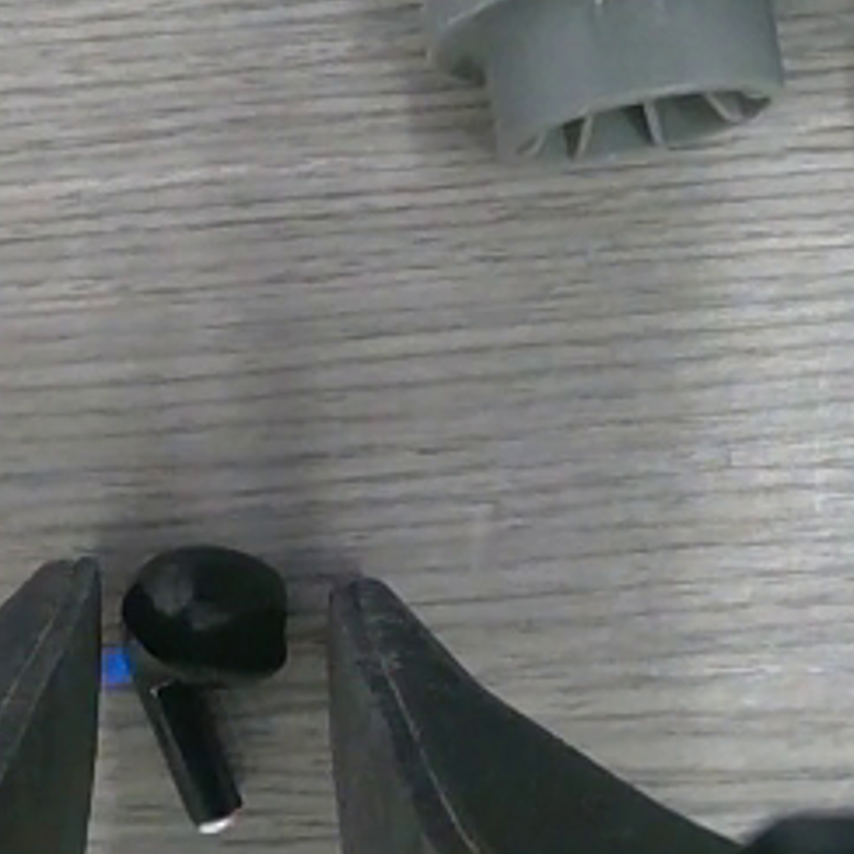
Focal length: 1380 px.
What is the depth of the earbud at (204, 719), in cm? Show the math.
True size: about 3.2 cm
Edges: (204, 547), (204, 831)
Apparent size = 831 - 547 = 284 px
Depth = focal length * true size / apparent size = 1380 * 3.2 / 284 = 15.5 cm
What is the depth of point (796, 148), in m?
0.147
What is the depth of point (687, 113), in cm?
13.7
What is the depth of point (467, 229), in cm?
15.0
